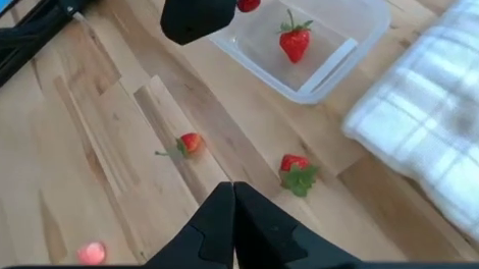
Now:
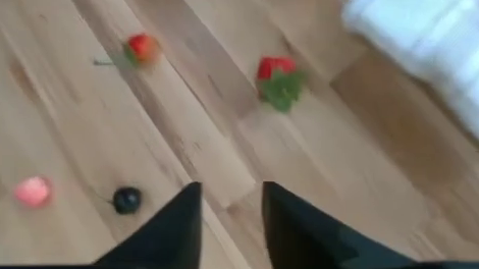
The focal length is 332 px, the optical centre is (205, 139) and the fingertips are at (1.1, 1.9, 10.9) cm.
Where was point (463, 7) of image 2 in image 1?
[428, 127]
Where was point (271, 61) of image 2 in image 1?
[291, 158]
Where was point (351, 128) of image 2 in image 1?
[355, 212]
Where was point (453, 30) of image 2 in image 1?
[422, 142]
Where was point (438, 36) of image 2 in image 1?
[412, 145]
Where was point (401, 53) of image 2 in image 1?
[386, 156]
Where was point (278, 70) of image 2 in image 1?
[296, 165]
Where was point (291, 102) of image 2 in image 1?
[307, 189]
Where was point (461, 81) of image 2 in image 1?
[431, 179]
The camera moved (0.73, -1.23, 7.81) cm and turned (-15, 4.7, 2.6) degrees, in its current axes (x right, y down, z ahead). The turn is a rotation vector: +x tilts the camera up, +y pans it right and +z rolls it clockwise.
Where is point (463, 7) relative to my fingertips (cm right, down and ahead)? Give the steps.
Same point in image 1: (428, 127)
Lens distortion: small
With the camera's turn undone = (428, 127) rotated by (15, -4.7, -2.6) degrees = (397, 30)
Shift in x = 397 - 463 = -66 px
Pixels from centre = 397 - 205 = 192 px
Depth = (focal length * move right - pixels from centre * move ahead) / shift = (332 * 0.73 - 192 * 7.81) / (-66) = (242.36 - 1499.52) / (-66) = -1257.16 / (-66) = 19.0 cm
Right of the camera: about 14.9 cm
Down from the camera: about -7.7 cm
From the fingertips = (right, down, depth) - fingertips = (14.9, -7.7, 19.0) - (1.1, 1.9, 10.9) = (13.8, -9.6, 8.1) cm
Between the fingers? no
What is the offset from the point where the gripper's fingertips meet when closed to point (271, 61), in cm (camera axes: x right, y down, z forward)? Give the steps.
Same point in image 1: (291, 158)
Lens distortion: small
With the camera's turn undone = (291, 158) rotated by (15, -4.7, -2.6) degrees = (263, 67)
Shift in x = 263 - 271 = -8 px, too small to triangulate
Depth by eye: about 23.5 cm
Right of the camera = (x - centre x) * depth / focal length = (271 - 205) * 23.5 / 332 = 4.7 cm
Down from the camera = (y - centre y) * depth / focal length = (61 - 139) * 23.5 / 332 = -5.5 cm
From the fingertips = (right, down, depth) - fingertips = (4.7, -5.5, 23.5) - (1.1, 1.9, 10.9) = (3.6, -7.4, 12.6) cm
Between the fingers? no
